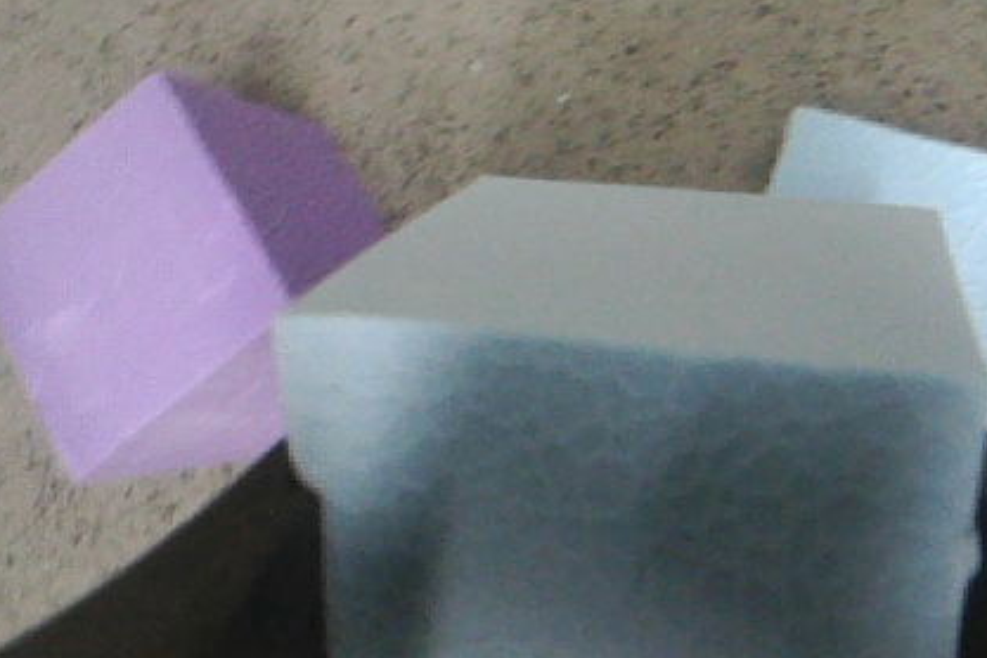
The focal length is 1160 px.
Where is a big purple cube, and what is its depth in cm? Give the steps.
Position in the image: (138, 268)
Edge pixels: (38, 405), (338, 155)
Apparent size = √((338 - 38)² + (405 - 155)²) = 391 px
True size ≈ 8.4 cm
Depth = focal length · true size / apparent size = 1160 · 8.4 / 391 = 24.9 cm
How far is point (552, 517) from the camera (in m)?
0.093
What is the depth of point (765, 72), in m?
0.259
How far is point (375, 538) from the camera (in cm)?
9.6
